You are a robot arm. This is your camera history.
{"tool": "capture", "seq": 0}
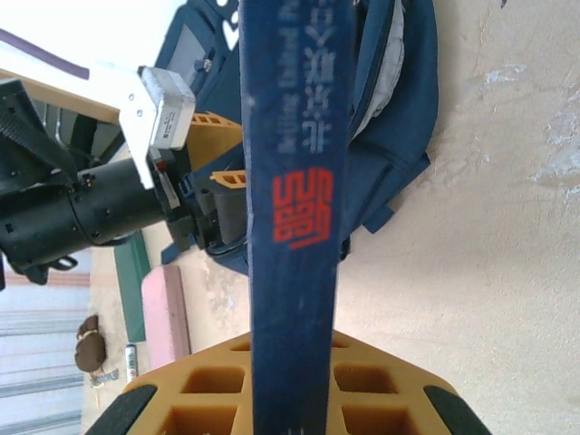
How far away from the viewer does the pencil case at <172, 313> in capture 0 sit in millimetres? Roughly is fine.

472

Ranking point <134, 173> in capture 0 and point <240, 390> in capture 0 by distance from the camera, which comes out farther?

point <134, 173> in capture 0

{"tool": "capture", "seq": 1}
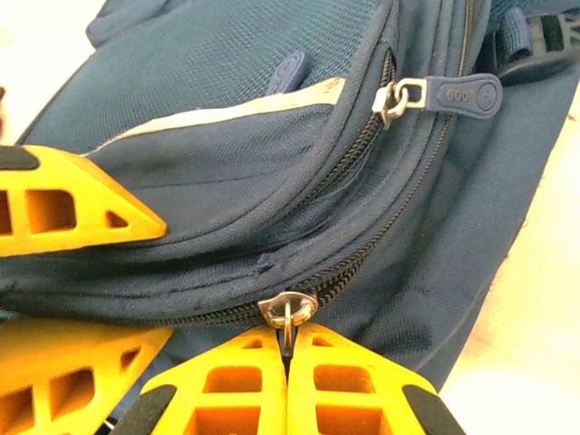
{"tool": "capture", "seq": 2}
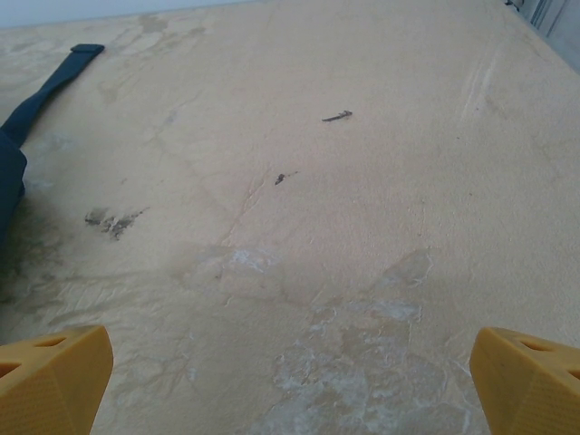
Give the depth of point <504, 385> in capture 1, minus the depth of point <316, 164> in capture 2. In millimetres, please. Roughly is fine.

-46

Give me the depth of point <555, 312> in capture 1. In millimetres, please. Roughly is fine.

170

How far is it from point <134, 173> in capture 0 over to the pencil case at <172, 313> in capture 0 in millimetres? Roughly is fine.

284

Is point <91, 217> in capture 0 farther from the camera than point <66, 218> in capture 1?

yes

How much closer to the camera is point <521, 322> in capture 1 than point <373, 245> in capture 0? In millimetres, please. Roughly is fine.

119

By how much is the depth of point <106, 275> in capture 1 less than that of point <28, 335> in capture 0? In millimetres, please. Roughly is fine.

616

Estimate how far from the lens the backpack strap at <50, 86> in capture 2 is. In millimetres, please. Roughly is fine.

276

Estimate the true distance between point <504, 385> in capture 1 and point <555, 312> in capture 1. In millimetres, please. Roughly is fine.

44

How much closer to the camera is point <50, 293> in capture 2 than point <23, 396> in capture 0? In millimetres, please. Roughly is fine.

505

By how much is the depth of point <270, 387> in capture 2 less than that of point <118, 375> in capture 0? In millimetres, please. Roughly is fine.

477

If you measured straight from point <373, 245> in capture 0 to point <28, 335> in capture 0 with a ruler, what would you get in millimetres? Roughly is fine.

763

